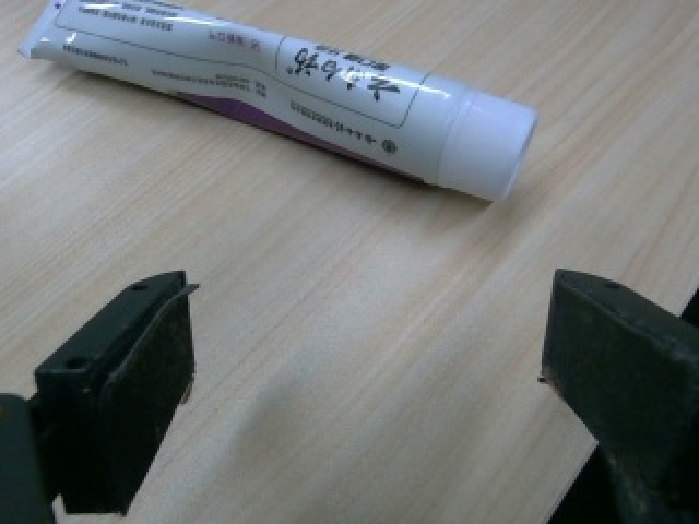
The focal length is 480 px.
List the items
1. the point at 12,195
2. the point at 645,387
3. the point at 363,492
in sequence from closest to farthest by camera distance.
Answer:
the point at 645,387, the point at 363,492, the point at 12,195

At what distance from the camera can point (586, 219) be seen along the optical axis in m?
0.143

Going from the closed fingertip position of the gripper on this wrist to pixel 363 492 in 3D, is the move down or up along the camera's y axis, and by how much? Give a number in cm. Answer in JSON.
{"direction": "down", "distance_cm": 4.7}

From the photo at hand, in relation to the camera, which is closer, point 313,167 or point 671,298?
point 671,298

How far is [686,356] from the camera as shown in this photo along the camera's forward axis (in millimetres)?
64

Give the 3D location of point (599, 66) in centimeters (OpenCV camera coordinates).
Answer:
(8.9, -7.0, 17.1)

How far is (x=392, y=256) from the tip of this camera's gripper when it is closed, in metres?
0.030

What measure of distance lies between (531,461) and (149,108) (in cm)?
17.3

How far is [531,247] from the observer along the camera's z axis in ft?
0.457

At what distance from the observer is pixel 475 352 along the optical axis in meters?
0.126

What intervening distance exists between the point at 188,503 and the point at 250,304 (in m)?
0.053

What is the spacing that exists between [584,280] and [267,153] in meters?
0.111

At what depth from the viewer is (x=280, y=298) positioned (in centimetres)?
13.8

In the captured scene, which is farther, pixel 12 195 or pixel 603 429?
pixel 12 195

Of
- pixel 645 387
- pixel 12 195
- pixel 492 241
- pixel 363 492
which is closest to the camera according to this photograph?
pixel 645 387

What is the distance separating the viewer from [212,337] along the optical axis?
13.3 cm

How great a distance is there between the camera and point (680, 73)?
0.167 m

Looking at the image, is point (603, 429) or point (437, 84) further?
point (437, 84)

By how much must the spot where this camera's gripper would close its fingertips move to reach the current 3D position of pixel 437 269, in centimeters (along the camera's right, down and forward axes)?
(2.0, -0.5, 2.5)

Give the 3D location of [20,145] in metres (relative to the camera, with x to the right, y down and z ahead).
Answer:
(-0.125, -0.044, 0.174)

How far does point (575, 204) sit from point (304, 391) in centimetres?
9.8

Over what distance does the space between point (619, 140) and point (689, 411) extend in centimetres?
11.7

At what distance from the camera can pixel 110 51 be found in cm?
16.6

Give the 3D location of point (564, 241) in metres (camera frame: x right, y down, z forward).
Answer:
(0.062, -0.006, 0.140)

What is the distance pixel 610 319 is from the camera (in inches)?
3.00

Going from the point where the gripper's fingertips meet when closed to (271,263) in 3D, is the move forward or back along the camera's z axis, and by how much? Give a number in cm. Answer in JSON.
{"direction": "forward", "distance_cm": 2.9}

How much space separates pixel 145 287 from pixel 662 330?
8.6 centimetres
